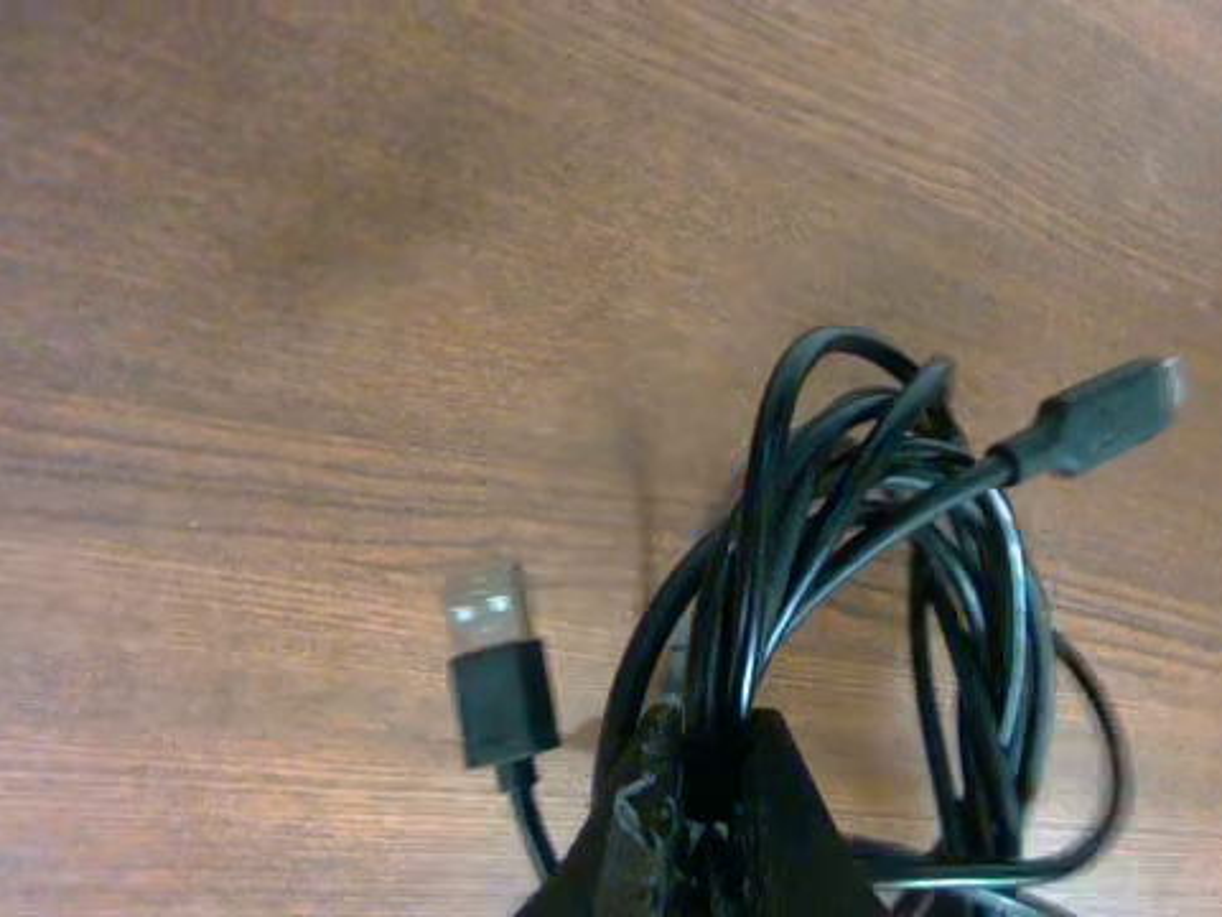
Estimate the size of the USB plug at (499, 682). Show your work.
Physical span ≈ 5.8 cm
Opposite edges: (480, 575), (513, 760)
Apparent span = √((513 - 480)² + (760 - 575)²) = 188 px
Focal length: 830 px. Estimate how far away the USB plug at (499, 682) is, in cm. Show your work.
Distance from the camera = focal length × physical span / apparent span = 830 × 5.8 / 188 = 25.6 cm
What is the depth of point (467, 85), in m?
0.251
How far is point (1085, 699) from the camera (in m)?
0.349
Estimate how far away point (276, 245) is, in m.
0.229
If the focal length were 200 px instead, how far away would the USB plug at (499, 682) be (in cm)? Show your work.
Distance from the camera = focal length × physical span / apparent span = 200 × 5.8 / 188 = 6.2 cm
